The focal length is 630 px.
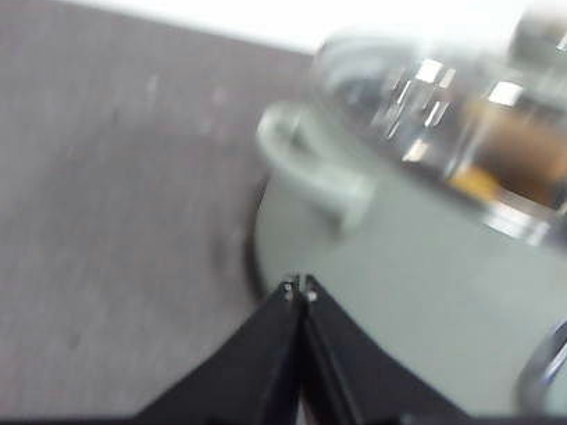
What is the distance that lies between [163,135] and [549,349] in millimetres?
357

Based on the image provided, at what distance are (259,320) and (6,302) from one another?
10.43 inches

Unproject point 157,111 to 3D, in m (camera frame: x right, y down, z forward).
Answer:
(-0.113, -0.091, 0.564)

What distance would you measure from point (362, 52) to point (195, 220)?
161mm

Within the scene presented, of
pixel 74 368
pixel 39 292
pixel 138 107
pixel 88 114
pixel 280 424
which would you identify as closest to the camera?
pixel 280 424

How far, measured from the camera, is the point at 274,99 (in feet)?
2.154

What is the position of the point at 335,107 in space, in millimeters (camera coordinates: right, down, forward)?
(25, -51, 305)

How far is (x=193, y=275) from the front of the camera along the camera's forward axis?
0.389 metres

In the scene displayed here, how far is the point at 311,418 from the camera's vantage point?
0.114 metres

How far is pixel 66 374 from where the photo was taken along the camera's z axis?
12.07 inches

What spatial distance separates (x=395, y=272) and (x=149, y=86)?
39.6 centimetres

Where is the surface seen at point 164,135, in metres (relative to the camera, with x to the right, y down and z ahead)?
(-0.100, -0.065, 0.529)

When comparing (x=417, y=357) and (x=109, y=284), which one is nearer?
(x=417, y=357)

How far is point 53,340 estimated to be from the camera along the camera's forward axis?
0.320m

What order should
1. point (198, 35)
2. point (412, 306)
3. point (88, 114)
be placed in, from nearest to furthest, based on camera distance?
point (412, 306)
point (88, 114)
point (198, 35)

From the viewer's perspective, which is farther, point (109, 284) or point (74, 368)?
point (109, 284)

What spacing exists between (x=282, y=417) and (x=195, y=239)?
0.321m

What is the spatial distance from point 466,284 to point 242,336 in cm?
18.3

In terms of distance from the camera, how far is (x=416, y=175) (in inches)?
10.44

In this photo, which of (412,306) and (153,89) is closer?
(412,306)

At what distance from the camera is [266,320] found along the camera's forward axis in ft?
0.358

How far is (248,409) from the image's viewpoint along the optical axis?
8.2 centimetres

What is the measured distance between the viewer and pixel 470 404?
0.960ft
